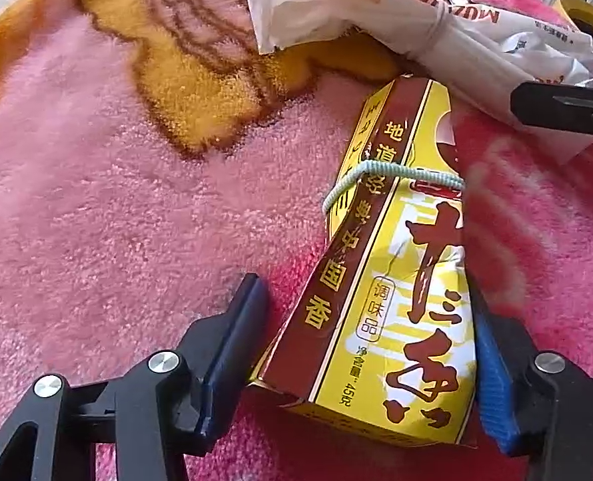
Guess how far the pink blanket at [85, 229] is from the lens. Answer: ~13.0 cm
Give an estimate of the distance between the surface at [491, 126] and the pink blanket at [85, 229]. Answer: ~17.5 cm
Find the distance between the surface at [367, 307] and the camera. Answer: ~9.3 cm
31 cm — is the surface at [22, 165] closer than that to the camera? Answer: yes
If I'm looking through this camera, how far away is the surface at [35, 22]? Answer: ~17.1 cm
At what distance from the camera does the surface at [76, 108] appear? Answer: ~15.2 cm
